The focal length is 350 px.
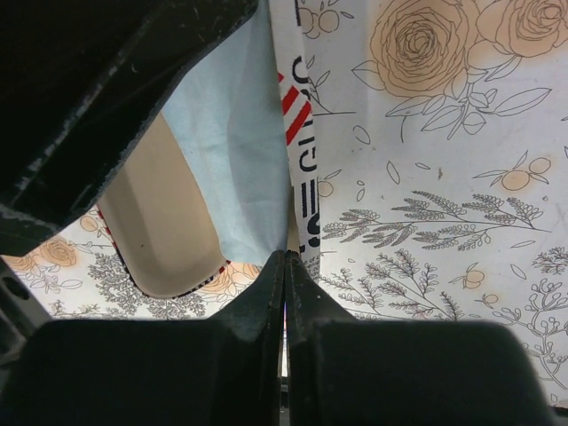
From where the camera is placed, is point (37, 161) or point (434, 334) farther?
point (37, 161)

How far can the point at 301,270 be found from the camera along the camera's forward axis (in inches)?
4.69

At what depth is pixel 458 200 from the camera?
0.170 m

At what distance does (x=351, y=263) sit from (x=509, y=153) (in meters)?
0.096

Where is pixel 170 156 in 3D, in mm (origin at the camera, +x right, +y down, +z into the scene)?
(-60, -31, 179)

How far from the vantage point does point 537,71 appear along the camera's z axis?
0.136 metres

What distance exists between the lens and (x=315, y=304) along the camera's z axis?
3.49 inches

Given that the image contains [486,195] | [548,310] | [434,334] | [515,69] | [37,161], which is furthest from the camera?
[548,310]

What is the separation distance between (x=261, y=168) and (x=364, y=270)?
0.302 feet

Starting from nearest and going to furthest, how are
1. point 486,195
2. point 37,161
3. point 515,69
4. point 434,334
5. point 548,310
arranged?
point 434,334 → point 37,161 → point 515,69 → point 486,195 → point 548,310

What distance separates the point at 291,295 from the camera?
0.316 feet

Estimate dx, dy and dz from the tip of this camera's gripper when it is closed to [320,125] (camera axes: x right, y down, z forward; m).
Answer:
(0.017, -0.062, 0.013)

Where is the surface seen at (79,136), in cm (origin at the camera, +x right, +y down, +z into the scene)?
(-4.2, -1.6, 6.9)

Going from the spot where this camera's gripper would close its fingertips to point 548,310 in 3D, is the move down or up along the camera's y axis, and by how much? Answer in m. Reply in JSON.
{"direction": "down", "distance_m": 0.034}

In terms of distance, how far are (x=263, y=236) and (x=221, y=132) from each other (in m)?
0.051

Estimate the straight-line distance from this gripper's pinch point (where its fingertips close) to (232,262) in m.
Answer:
0.075

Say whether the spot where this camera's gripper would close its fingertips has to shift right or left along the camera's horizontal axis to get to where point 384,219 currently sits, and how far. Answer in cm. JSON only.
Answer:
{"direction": "right", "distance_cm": 5.3}

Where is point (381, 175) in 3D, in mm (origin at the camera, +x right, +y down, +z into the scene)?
(46, -20, 170)

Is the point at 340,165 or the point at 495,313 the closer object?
the point at 340,165

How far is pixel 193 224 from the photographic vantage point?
7.86 inches

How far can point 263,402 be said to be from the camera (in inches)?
2.43

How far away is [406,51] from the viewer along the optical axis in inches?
5.50

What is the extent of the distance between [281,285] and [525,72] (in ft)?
0.421

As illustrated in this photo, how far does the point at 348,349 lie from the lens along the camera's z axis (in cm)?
3.2

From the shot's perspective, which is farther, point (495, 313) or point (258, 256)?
point (495, 313)

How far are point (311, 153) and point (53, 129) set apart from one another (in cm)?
8.2

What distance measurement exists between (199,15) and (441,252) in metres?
0.166
